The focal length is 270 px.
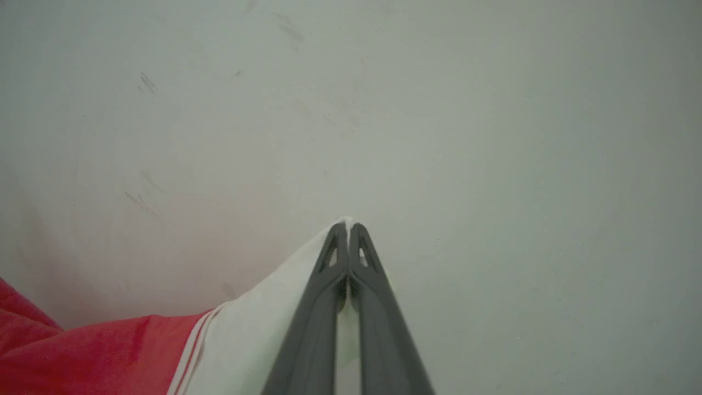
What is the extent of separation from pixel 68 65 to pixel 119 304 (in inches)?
8.24

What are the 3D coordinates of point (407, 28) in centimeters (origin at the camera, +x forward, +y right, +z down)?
(18.8, 4.1, -11.7)

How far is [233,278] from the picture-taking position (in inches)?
9.49

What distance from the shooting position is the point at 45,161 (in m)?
0.213

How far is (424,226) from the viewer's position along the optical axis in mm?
227

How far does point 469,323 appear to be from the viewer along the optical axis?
254 millimetres

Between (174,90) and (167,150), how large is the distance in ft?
0.151

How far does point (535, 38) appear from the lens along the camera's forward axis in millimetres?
188

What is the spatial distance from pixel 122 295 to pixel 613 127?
1.462ft

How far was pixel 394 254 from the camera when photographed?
0.234m

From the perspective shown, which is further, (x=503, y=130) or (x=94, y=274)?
(x=94, y=274)

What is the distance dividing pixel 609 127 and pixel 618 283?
148 millimetres

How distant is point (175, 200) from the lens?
22.1cm

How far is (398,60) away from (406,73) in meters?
0.011

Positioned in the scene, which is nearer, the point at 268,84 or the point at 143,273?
the point at 268,84

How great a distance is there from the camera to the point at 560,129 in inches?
8.02

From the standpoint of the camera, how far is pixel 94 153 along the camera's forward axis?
0.212 meters

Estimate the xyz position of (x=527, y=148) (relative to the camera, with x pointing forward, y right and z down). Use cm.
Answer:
(20.8, 13.9, -3.7)

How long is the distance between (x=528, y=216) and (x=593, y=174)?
0.060 m

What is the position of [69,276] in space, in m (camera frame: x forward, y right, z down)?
(0.244, -0.260, 0.076)
